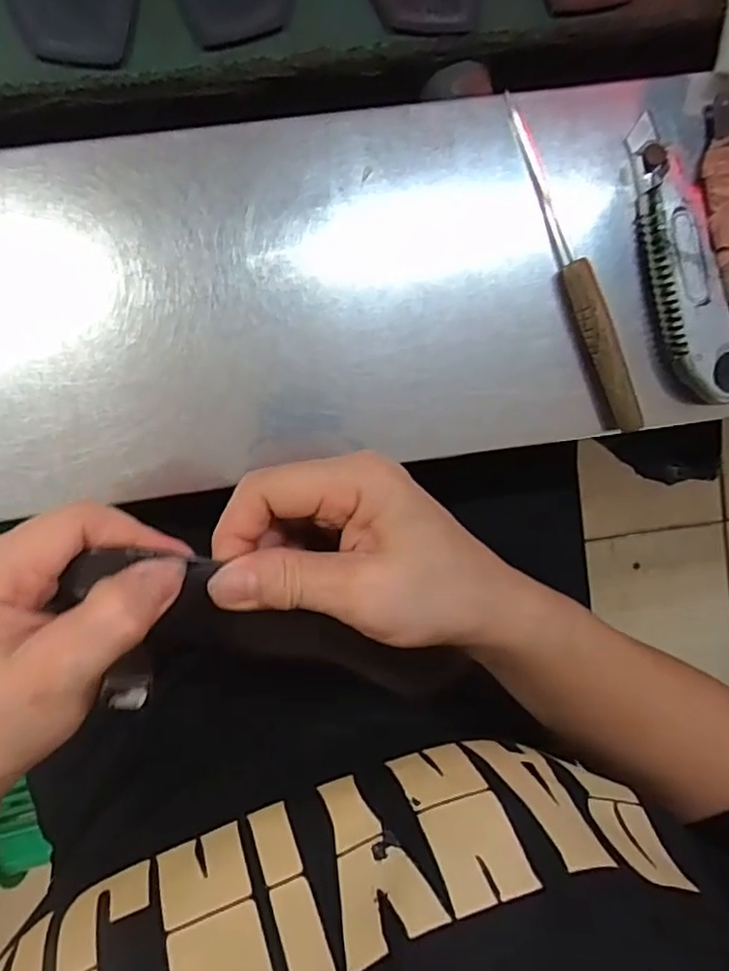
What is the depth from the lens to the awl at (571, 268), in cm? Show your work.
Edge pixels: (510, 96), (632, 432)
Real size across the line of sight ≈ 20.2 cm
Apparent size = sqrt((632 - 510)^2 + (432 - 96)^2) = 357 px
Focal length ≈ 610 px
Depth = focal length * real size / apparent size = 610 * 20.2 / 357 = 34.5 cm
